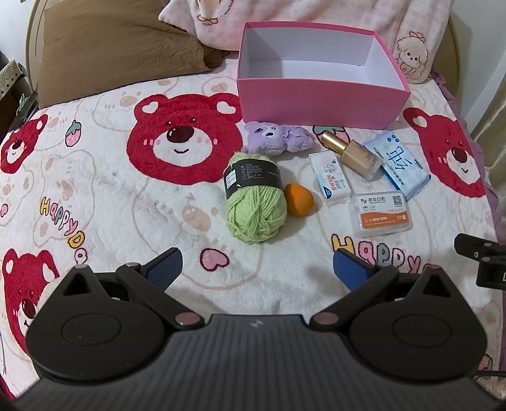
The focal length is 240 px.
The light green yarn ball is the target; the vertical direction the pink box at x=283, y=89 needs to travel in the image is down.
Toward the beige foundation bottle, the pink box at x=283, y=89 must move in the image in this vertical direction: down.
The side of the image the beige foundation bottle must move toward to reach the light green yarn ball is the left.
